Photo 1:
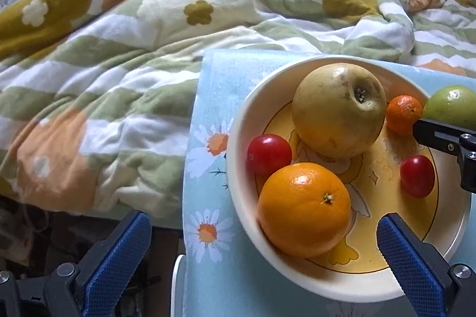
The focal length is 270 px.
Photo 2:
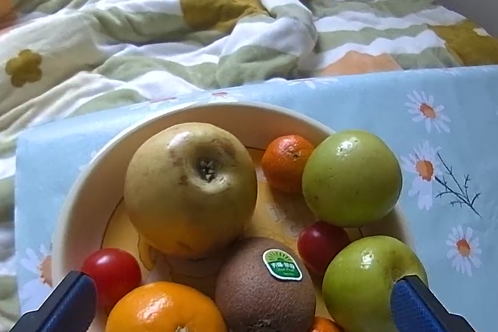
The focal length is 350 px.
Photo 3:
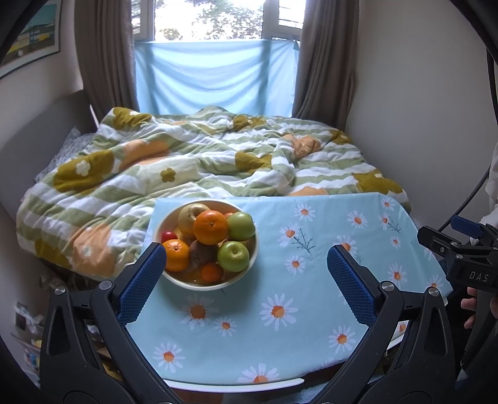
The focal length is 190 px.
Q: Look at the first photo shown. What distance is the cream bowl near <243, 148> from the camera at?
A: 0.186 m.
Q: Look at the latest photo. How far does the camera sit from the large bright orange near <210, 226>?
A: 0.296 m.
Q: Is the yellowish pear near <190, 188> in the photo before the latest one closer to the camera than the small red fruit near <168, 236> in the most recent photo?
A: Yes.
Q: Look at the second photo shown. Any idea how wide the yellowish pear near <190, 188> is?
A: 0.068 m.
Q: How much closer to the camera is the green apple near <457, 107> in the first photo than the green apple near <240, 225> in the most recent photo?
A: 0.171 m.
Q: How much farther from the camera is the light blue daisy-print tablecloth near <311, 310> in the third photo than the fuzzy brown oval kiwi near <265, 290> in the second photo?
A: 0.126 m.
